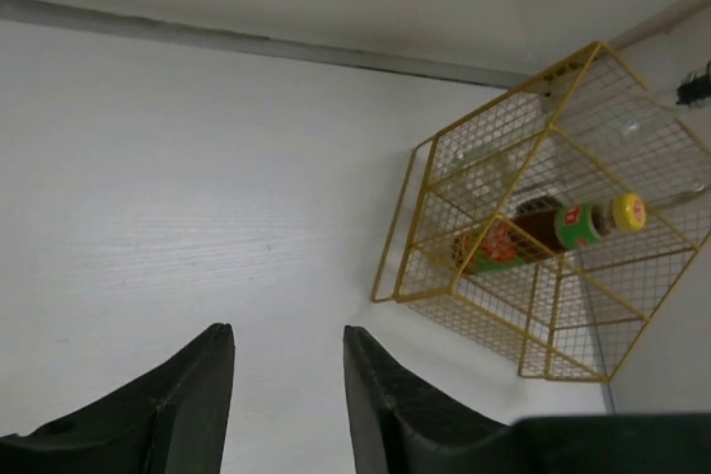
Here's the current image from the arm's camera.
- forward reach from fingertips to the yellow-green cap: 0.233 m.
- the yellow-green cap horizontal offset from tool tip: Right by 0.280 m.
